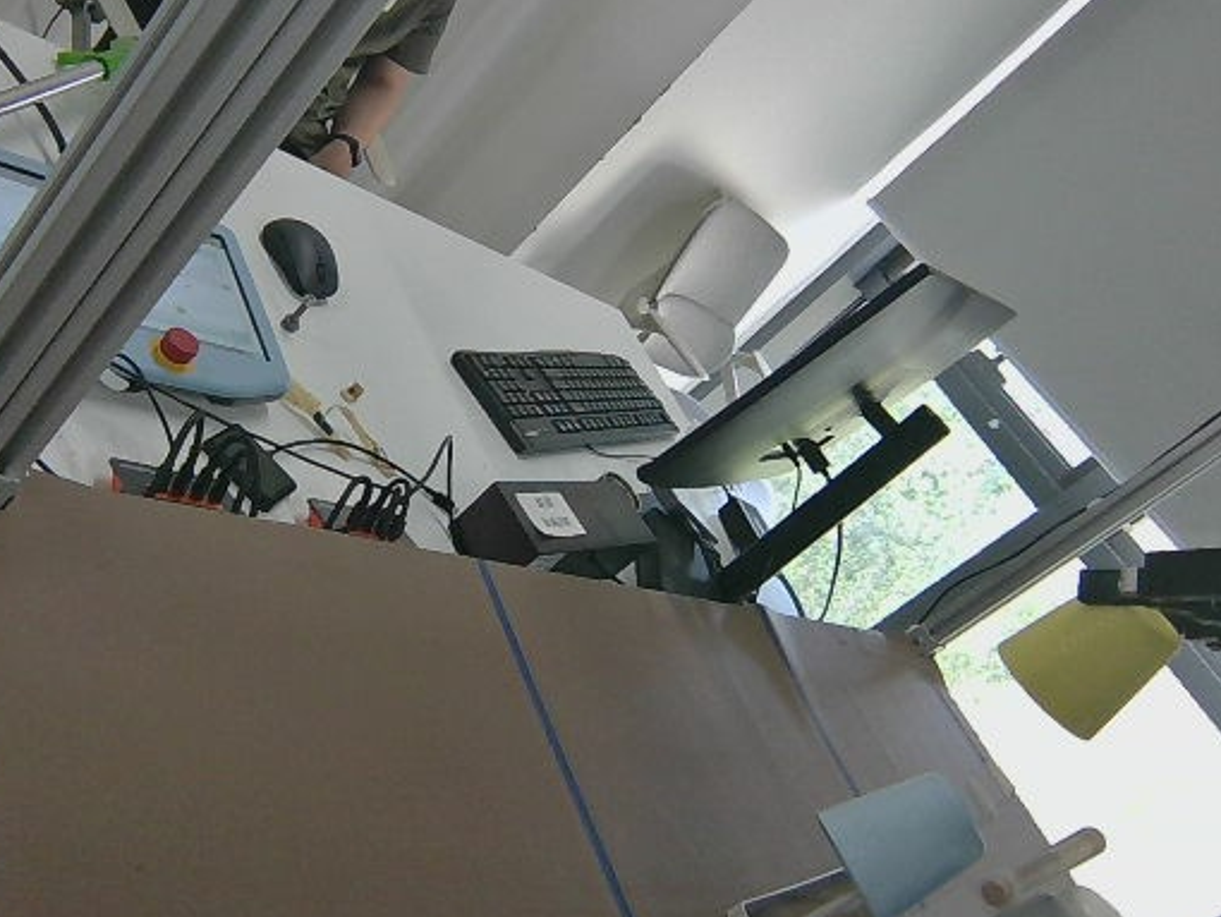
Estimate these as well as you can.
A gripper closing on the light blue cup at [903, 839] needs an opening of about 85 mm.
